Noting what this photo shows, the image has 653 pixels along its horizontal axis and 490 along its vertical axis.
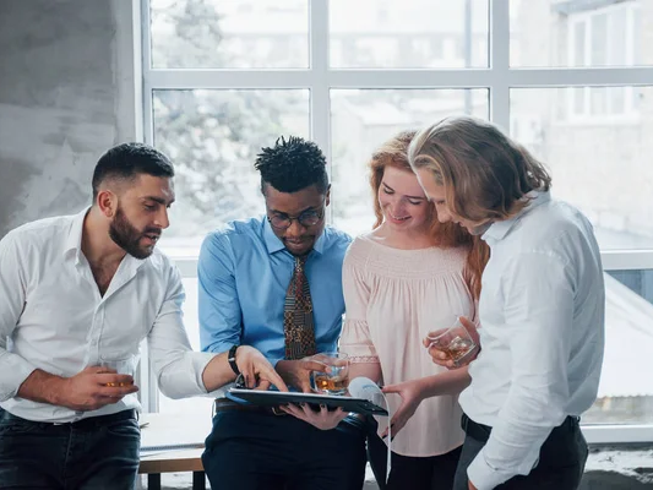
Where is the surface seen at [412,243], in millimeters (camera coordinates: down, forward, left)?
(-5, 2470, -248)

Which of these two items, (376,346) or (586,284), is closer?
(586,284)

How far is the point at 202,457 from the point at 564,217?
1.27 meters

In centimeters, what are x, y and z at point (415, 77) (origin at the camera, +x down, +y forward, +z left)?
(-68, 348, -36)

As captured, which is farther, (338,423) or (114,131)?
(114,131)

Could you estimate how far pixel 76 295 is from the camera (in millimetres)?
2368

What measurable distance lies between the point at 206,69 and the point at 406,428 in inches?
69.2

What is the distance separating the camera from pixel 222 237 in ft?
8.64

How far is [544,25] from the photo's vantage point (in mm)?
3531

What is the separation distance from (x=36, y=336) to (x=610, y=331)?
7.91 ft

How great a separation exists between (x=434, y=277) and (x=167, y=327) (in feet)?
2.62

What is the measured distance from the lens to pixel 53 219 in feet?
8.06

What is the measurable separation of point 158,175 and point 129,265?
0.27 meters

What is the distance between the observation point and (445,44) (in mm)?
3533

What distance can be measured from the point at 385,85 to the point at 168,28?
35.6 inches

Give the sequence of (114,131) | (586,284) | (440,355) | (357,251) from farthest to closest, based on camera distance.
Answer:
(114,131) → (357,251) → (440,355) → (586,284)

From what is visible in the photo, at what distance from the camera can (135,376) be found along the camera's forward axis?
3.28 metres

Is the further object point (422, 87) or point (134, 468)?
point (422, 87)

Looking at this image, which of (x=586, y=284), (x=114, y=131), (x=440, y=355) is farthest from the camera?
(x=114, y=131)

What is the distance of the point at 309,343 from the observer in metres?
2.58

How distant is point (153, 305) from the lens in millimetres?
2501

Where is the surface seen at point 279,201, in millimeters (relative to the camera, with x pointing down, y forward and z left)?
(-127, 2481, 136)

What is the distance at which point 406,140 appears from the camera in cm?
244
